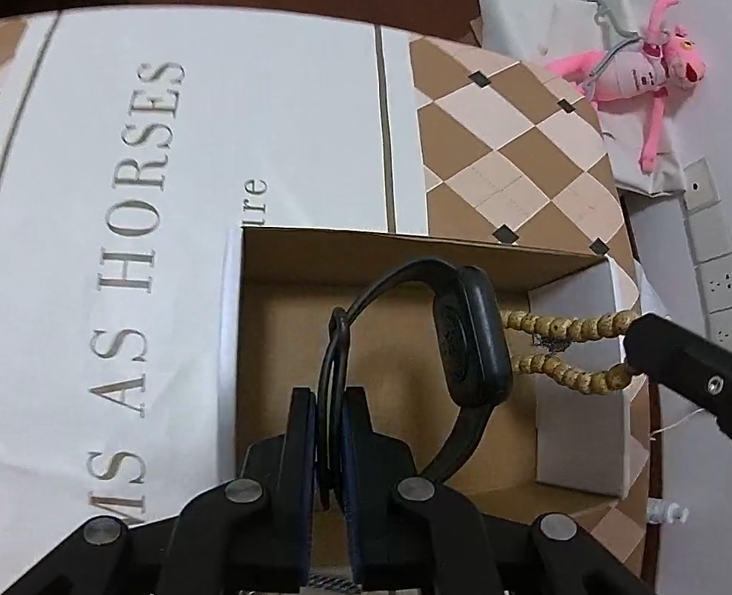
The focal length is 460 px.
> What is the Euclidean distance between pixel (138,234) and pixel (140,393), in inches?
3.1
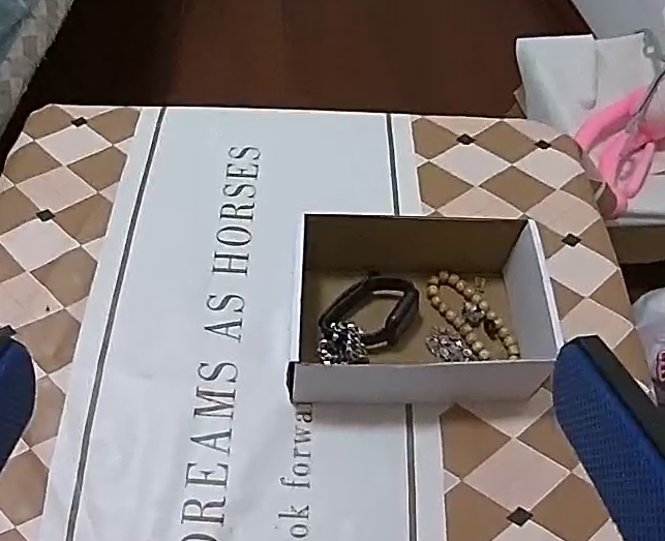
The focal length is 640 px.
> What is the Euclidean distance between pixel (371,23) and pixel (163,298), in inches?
46.0
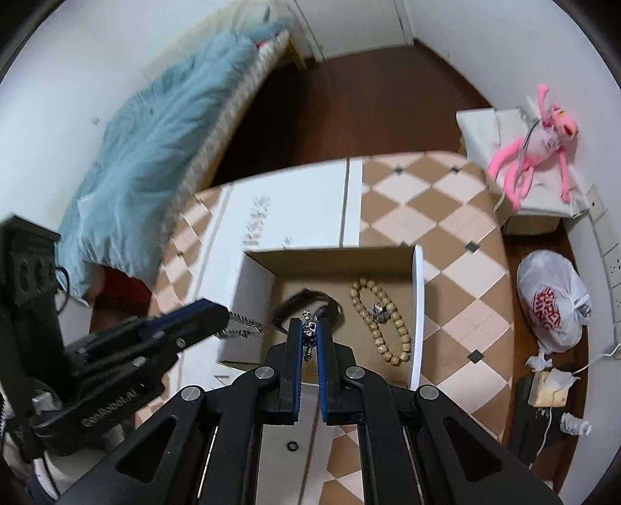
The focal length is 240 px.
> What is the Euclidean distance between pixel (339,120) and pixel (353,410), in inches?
51.8
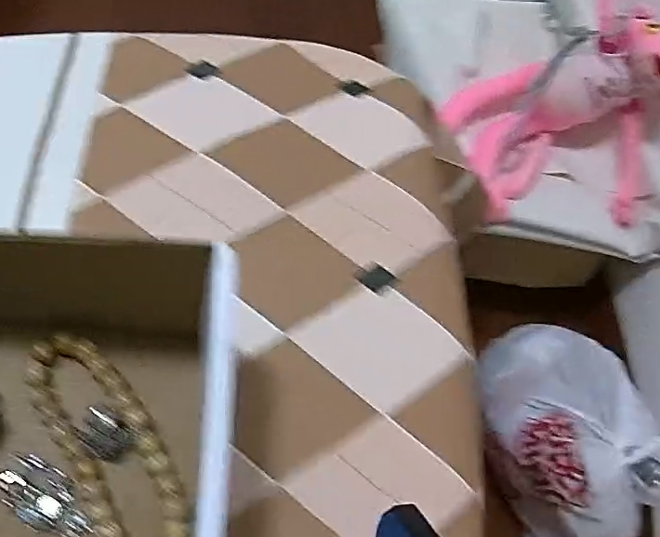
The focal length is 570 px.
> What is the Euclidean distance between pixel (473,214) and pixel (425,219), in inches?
6.1
